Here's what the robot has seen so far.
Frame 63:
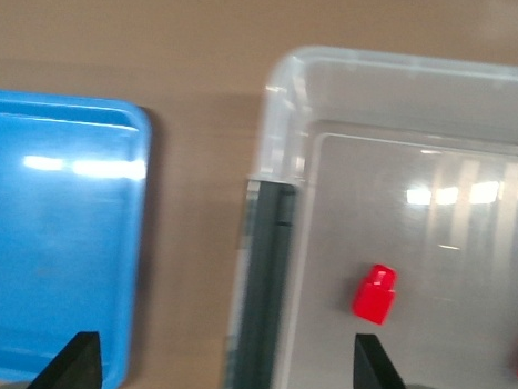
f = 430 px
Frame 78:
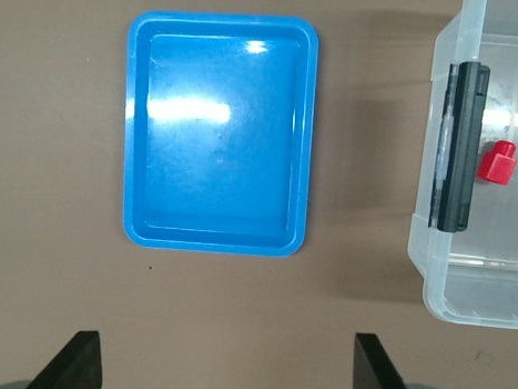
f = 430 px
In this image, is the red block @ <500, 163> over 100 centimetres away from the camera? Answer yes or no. no
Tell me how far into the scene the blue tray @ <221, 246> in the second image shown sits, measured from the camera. ~62.5 centimetres
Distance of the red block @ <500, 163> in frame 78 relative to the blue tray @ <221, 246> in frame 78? ~40.0 centimetres
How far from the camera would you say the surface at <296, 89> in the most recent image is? ~61.6 centimetres
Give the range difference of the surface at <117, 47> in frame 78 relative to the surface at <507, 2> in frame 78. ~12.6 centimetres
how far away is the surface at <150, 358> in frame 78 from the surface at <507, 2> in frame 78 ~69.0 centimetres
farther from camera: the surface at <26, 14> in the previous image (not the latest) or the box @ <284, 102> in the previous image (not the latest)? the surface at <26, 14> in the previous image (not the latest)
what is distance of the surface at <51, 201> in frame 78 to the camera ~65.4 centimetres
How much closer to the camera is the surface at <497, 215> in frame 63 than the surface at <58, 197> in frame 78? 18.9 centimetres
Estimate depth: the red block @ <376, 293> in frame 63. ~44.0 centimetres
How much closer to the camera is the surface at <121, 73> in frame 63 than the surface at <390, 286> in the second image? 14.4 centimetres
